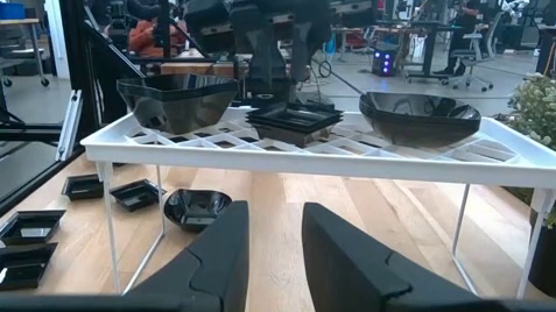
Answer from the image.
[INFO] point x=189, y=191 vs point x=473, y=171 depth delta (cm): 19.9
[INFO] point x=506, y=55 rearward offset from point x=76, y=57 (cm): 348.7
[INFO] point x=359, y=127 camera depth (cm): 36.0
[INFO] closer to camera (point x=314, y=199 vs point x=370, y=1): point x=370, y=1
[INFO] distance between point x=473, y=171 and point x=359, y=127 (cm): 11.2
